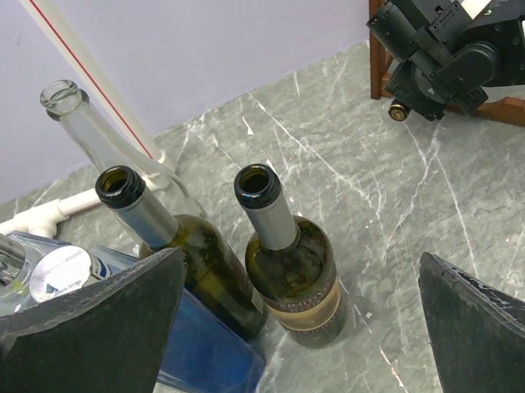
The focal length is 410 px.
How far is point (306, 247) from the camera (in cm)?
32.2
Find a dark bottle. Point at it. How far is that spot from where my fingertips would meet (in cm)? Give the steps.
Where the fingertips would meet: at (300, 260), depth ≈ 14.9 cm
Dark bottle: at (292, 271), depth ≈ 32.4 cm
Ahead = object depth − fingertip depth = 32.4 − 14.9 = 17.5 cm
Right of the fingertips ≈ -1.4 cm
Down from the fingertips ≈ 3.0 cm
Straight-line distance = √(ahead² + right² + down²) = √(17.5² + (-1.4)² + 3.0²) = 17.8 cm
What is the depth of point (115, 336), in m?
0.099
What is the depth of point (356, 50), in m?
0.744
